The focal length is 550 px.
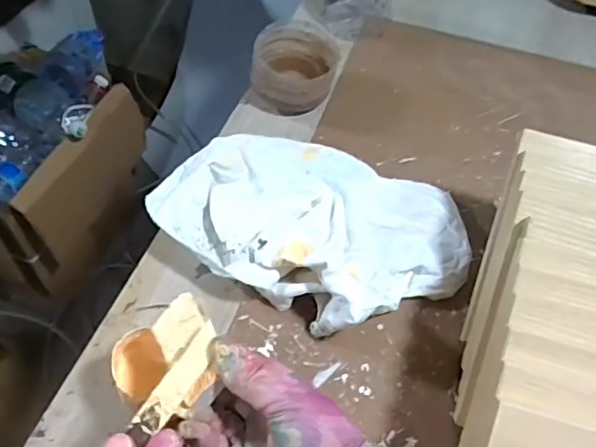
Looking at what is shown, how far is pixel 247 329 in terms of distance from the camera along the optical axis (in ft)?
1.618

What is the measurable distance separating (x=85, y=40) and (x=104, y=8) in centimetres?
51.9

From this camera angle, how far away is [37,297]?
141.3 centimetres

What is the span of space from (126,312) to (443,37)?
580 millimetres

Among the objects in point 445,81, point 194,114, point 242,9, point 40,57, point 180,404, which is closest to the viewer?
point 180,404

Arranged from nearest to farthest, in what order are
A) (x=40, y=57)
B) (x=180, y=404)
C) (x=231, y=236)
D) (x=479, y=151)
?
1. (x=180, y=404)
2. (x=231, y=236)
3. (x=479, y=151)
4. (x=40, y=57)

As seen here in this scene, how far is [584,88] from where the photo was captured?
72.1 centimetres

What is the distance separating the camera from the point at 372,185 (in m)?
0.560

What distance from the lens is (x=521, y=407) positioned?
13.04 inches

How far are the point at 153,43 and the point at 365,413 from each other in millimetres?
1545

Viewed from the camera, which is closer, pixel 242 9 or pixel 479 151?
pixel 479 151

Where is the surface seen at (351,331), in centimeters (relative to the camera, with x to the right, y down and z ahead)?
(4.9, 9.8, 49.6)

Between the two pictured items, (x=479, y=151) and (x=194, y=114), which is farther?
(x=194, y=114)

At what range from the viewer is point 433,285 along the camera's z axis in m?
0.515

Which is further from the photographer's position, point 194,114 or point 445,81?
point 194,114

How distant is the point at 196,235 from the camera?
538mm

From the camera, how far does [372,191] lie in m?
0.557

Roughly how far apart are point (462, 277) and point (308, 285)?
0.158m

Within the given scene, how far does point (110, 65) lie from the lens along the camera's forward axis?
5.990 ft

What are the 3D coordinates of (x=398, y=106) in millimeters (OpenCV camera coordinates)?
(130, -150, 707)

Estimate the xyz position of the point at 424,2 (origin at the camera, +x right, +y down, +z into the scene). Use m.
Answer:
(0.202, -0.352, 0.874)

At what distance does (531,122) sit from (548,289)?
39.2cm

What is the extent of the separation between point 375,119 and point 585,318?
380 millimetres
